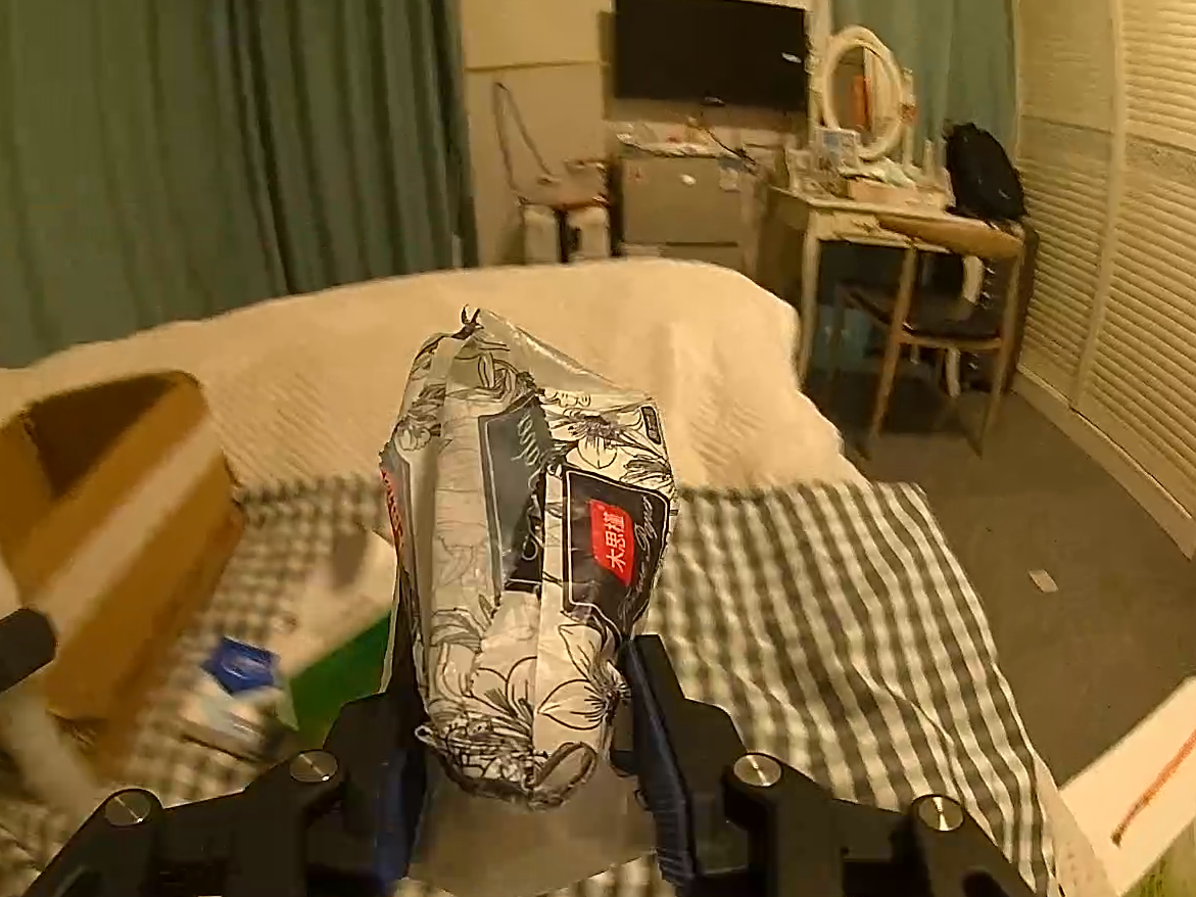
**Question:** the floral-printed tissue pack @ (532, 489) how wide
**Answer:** 4.5 centimetres

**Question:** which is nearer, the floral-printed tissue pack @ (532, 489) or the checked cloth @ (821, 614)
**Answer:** The floral-printed tissue pack

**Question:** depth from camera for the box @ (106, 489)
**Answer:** 30.8 centimetres

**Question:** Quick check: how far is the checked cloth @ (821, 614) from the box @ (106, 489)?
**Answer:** 43.7 centimetres

